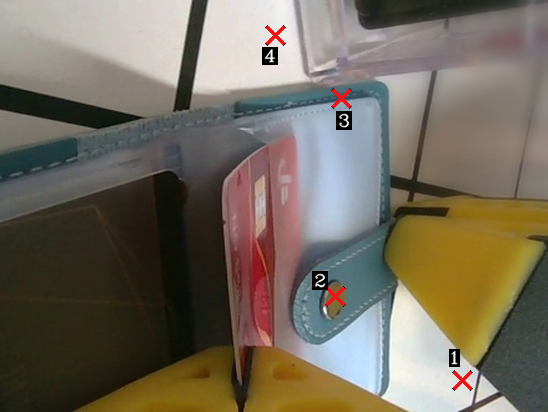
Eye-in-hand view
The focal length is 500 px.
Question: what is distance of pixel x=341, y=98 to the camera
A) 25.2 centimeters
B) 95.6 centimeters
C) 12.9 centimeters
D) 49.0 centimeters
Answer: C) 12.9 centimeters

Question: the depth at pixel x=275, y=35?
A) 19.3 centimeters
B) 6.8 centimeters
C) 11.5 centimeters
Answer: C) 11.5 centimeters

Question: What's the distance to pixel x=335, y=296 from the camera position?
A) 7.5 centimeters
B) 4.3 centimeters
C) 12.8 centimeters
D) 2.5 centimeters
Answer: C) 12.8 centimeters

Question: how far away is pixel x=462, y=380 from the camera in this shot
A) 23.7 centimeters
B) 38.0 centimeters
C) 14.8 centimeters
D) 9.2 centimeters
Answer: A) 23.7 centimeters

